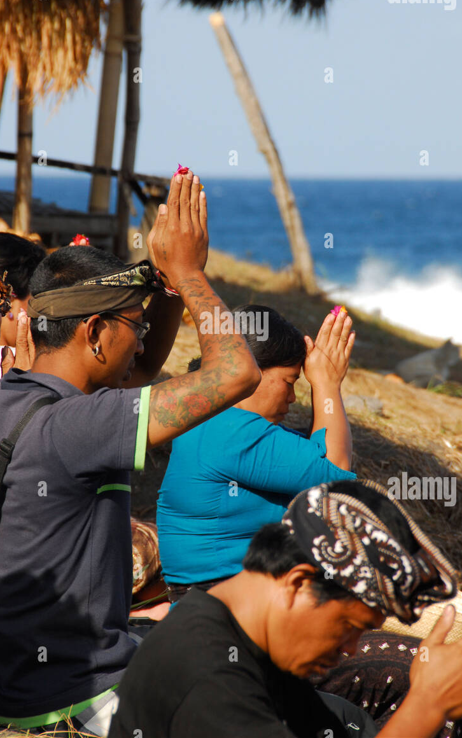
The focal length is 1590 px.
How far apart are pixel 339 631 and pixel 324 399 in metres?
2.70

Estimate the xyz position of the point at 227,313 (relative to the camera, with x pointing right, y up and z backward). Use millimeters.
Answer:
(-9, 138, -3968)

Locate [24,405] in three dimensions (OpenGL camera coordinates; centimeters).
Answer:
(-53, -9, -406)

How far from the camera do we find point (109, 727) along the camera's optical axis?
395cm

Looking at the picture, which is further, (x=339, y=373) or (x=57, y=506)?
(x=339, y=373)

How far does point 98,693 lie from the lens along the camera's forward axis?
4.11 meters

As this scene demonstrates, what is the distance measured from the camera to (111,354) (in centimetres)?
435

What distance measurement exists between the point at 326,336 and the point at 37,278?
1665 millimetres

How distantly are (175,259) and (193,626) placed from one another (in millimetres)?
1266

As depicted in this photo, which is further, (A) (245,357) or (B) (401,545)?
(A) (245,357)

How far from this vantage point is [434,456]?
10.9 m

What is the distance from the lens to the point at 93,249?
4.60m

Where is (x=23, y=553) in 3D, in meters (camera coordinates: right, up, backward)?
(-0.54, -0.48, -4.10)

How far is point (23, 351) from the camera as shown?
5349 millimetres

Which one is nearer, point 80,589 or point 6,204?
point 80,589

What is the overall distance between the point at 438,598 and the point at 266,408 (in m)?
2.53

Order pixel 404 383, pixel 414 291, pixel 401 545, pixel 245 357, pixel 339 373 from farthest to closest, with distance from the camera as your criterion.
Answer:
pixel 414 291
pixel 404 383
pixel 339 373
pixel 245 357
pixel 401 545

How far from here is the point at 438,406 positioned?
13.5 m

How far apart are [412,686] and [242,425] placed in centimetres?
223

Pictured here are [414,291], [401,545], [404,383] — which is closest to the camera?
[401,545]

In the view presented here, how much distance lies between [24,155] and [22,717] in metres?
9.41

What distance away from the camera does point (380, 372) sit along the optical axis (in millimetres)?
16061

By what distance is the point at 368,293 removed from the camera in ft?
225
